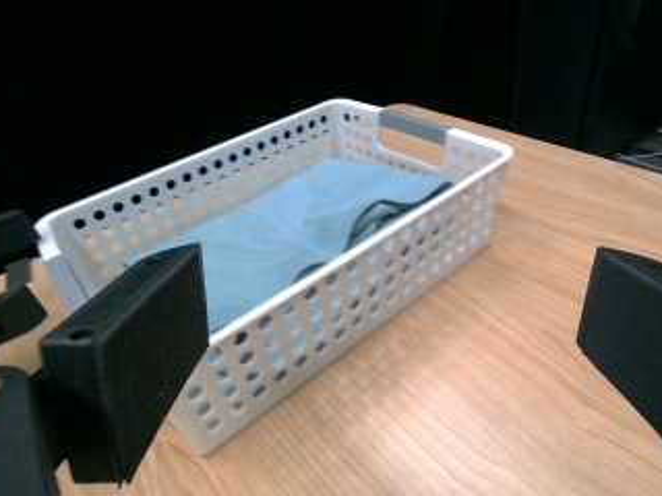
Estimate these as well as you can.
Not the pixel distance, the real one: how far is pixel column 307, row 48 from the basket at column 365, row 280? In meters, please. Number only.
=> 1.106
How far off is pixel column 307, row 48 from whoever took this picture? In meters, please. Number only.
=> 1.221
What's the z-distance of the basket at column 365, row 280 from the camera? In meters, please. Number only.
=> 0.273
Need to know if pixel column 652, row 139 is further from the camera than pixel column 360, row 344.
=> yes
